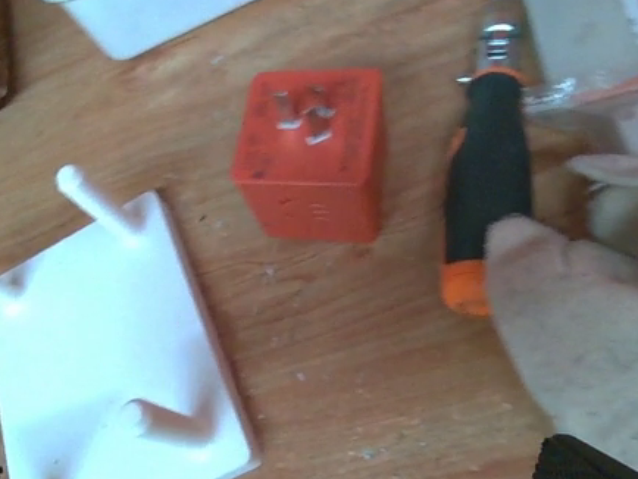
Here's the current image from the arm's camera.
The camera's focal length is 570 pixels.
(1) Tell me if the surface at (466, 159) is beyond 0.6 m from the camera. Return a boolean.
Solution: false
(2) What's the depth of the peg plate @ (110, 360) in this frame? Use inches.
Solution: ~10.8 in
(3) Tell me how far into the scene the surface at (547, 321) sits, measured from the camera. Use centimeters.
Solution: ~18.7 cm
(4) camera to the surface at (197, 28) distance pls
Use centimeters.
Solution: ~38.3 cm
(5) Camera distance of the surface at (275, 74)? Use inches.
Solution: ~10.5 in
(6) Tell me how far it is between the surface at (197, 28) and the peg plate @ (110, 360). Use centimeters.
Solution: ~23.1 cm
